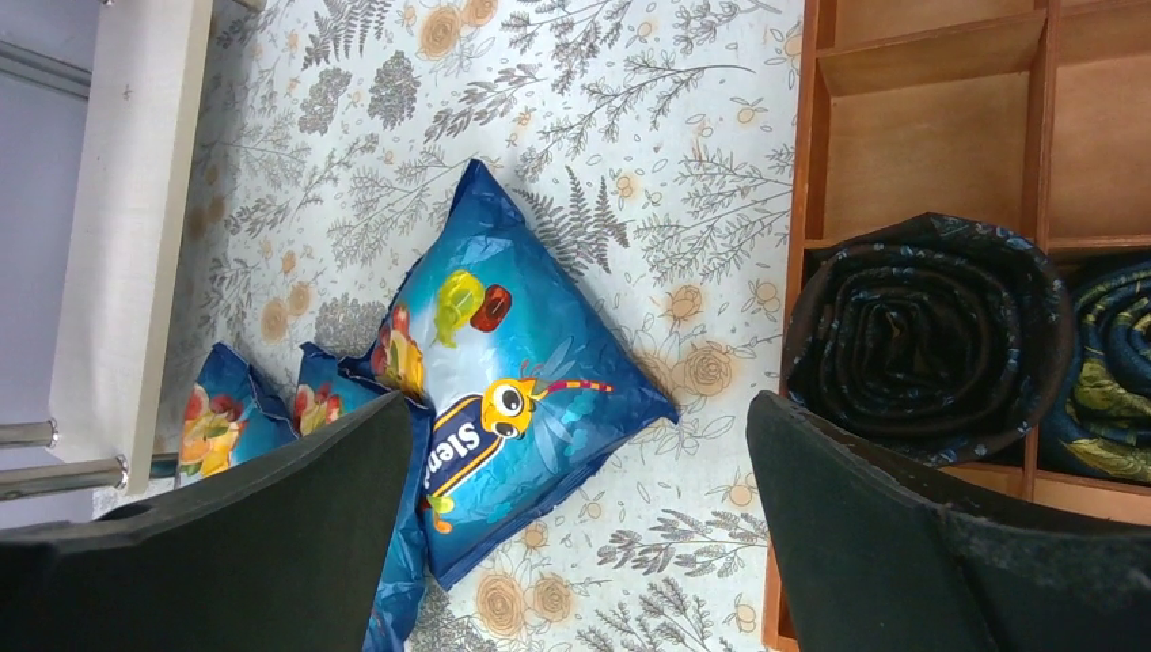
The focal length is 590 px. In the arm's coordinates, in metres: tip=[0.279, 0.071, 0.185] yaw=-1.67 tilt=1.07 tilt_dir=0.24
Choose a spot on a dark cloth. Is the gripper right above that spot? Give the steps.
Dark cloth: at (929, 340)
Where the gripper would land: (763, 396)
Offset right in the image ~ 0.076 m
Offset up in the image ~ 0.023 m
Image right, in the arm's axes = (cos(yaw), sin(yaw)) = (cos(-1.67), sin(-1.67)) = (-0.099, -0.995)
Image up, in the arm's axes = (-sin(yaw), cos(yaw)) = (0.995, -0.099)
Move = offset right * image right + offset up * image up = 0.076 * (-0.099, -0.995) + 0.023 * (0.995, -0.099) = (0.015, -0.078) m
New position = tip + move = (0.279, 0.071) + (0.015, -0.078) = (0.294, -0.007) m
Distance to move = sqrt(0.015**2 + (-0.078)**2) = 0.079 m
Lined up (within 0.02 m)? 0.079 >= 0.02, so no
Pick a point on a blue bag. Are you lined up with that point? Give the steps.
Blue bag: at (497, 345)
Where the gripper would land: (763, 396)
Offset right in the image ~ -0.137 m
Offset up in the image ~ 0.030 m
Image right, in the arm's axes = (cos(yaw), sin(yaw)) = (cos(-1.67), sin(-1.67)) = (-0.099, -0.995)
Image up, in the arm's axes = (-sin(yaw), cos(yaw)) = (0.995, -0.099)
Move = offset right * image right + offset up * image up = -0.137 * (-0.099, -0.995) + 0.030 * (0.995, -0.099) = (0.043, 0.133) m
New position = tip + move = (0.279, 0.071) + (0.043, 0.133) = (0.322, 0.204) m
Distance to move = sqrt(0.043**2 + 0.133**2) = 0.140 m
Lined up (within 0.02 m)? 0.140 >= 0.02, so no
